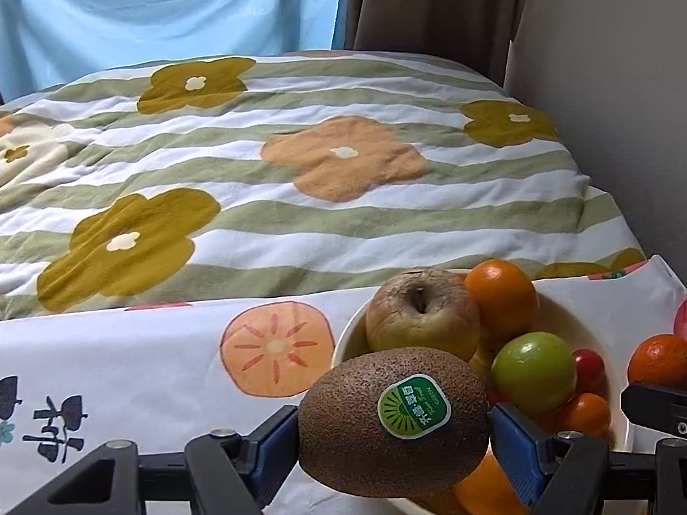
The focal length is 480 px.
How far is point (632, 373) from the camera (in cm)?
19.2
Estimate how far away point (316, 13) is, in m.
1.297
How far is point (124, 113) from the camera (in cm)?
87.6
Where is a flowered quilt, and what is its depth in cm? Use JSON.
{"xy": [311, 172], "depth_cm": 77.5}
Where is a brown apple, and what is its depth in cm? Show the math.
Pixel: (422, 308)
Endpoints: (368, 305), (478, 318)
Apparent size = sqrt((478 - 368)**2 + (318 - 305)**2) = 111 px
True size ~ 6.7 cm
Distance from the camera = focal length * true size / apparent size = 480 * 6.7 / 111 = 29.0 cm
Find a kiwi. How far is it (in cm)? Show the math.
Pixel: (393, 423)
Endpoints: (298, 424), (487, 420)
Apparent size = sqrt((487 - 298)**2 + (424 - 420)**2) = 189 px
True size ~ 5.6 cm
Distance from the camera = focal length * true size / apparent size = 480 * 5.6 / 189 = 14.2 cm
